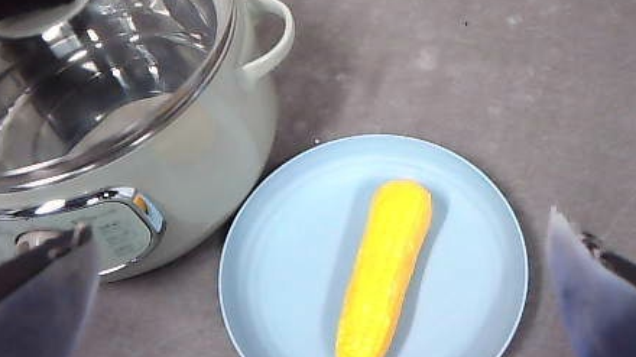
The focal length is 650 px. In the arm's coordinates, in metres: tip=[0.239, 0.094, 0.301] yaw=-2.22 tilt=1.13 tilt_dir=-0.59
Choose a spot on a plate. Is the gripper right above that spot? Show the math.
Plate: at (286, 307)
Spot straight below the gripper: below the image
Gap right in the image ~ -0.061 m
Gap up in the image ~ 0.130 m
Image right, in the arm's axes = (cos(yaw), sin(yaw)) = (cos(-2.22), sin(-2.22)) = (-0.605, -0.797)
Image up, in the arm's axes = (-sin(yaw), cos(yaw)) = (0.797, -0.605)
Move = gap right * image right + gap up * image up = -0.061 * (-0.605, -0.797) + 0.130 * (0.797, -0.605) = (0.141, -0.030) m
Target = tip + move = (0.239, 0.094) + (0.141, -0.030) = (0.380, 0.064) m
Distance to move = sqrt(0.141**2 + (-0.030)**2) = 0.144 m
Lined up (within 0.02 m)? 0.144 >= 0.02, so no
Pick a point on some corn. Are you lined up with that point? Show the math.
Corn: at (385, 276)
Spot straight below the gripper: below the image
Gap right in the image ~ 0.005 m
Gap up in the image ~ 0.128 m
Image right, in the arm's axes = (cos(yaw), sin(yaw)) = (cos(-2.22), sin(-2.22)) = (-0.605, -0.797)
Image up, in the arm's axes = (-sin(yaw), cos(yaw)) = (0.797, -0.605)
Move = gap right * image right + gap up * image up = 0.005 * (-0.605, -0.797) + 0.128 * (0.797, -0.605) = (0.099, -0.081) m
Target = tip + move = (0.239, 0.094) + (0.099, -0.081) = (0.338, 0.013) m
Distance to move = sqrt(0.099**2 + (-0.081)**2) = 0.128 m
Lined up (within 0.02 m)? 0.128 >= 0.02, so no
